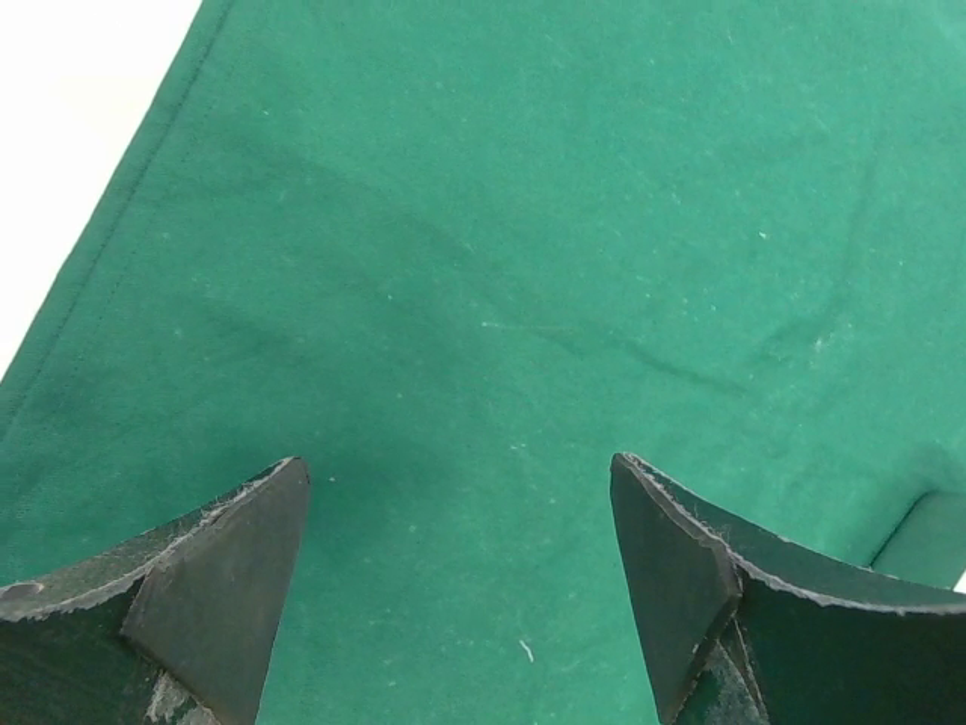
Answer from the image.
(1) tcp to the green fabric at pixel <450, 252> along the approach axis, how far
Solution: 95 mm forward.
